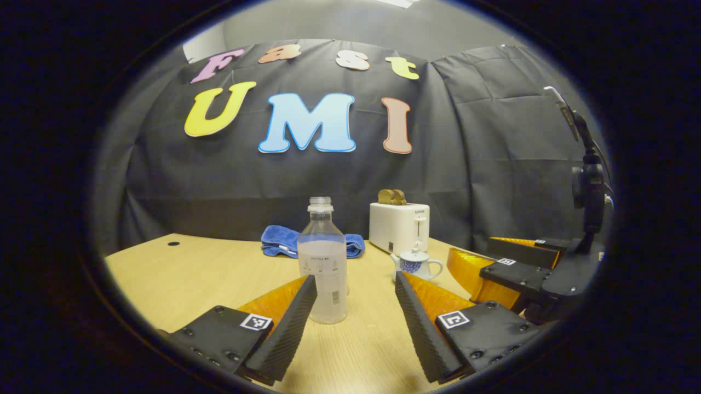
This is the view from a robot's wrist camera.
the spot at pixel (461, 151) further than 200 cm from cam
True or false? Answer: false
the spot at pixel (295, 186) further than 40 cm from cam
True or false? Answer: true
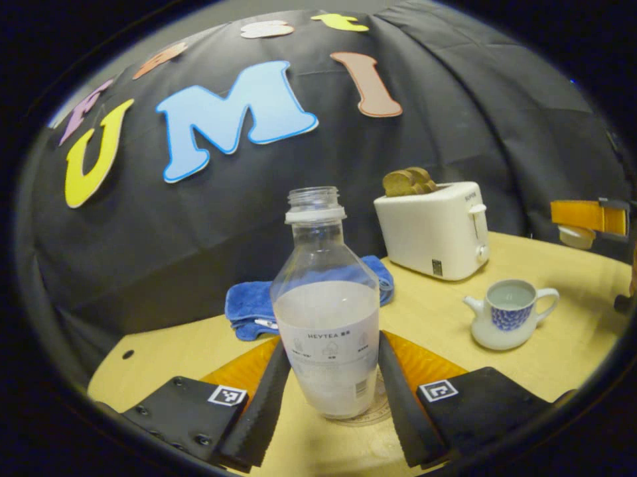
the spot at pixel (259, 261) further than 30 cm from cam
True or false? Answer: true
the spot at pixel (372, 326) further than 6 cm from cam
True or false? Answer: true
